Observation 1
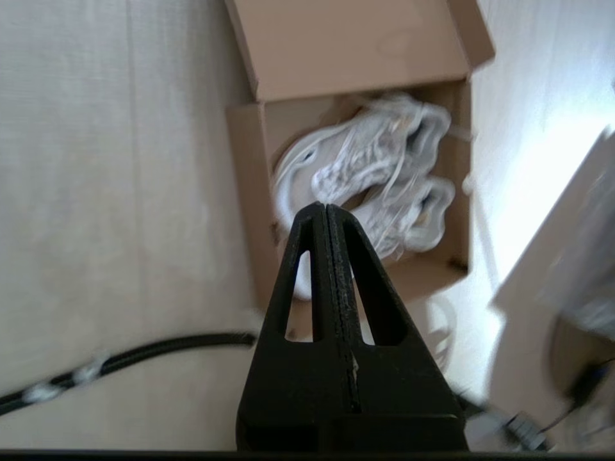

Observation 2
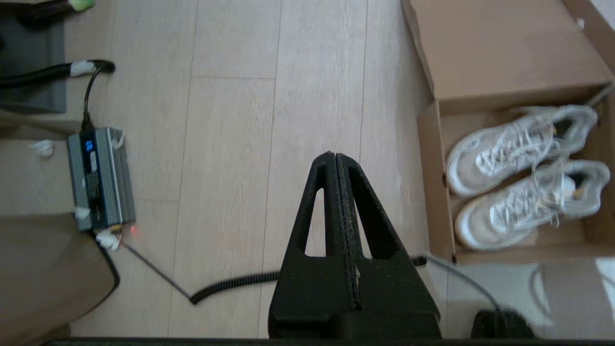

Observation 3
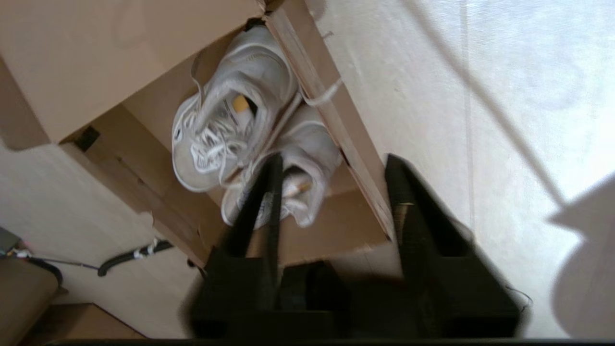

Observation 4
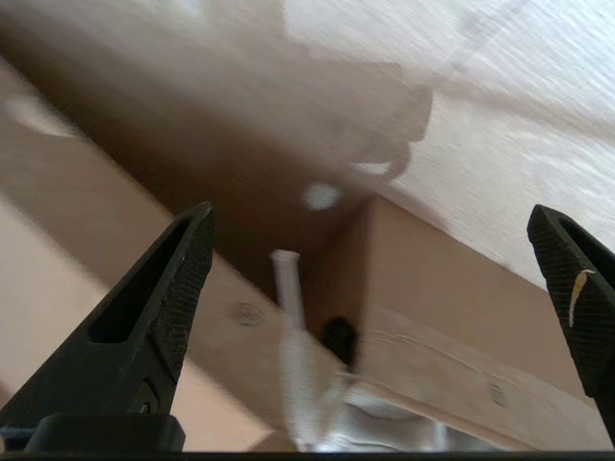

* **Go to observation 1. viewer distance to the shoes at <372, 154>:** 0.596m
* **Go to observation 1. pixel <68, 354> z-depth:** 0.530m
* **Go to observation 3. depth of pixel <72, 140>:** 0.419m
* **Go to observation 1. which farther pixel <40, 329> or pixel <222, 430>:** pixel <222, 430>
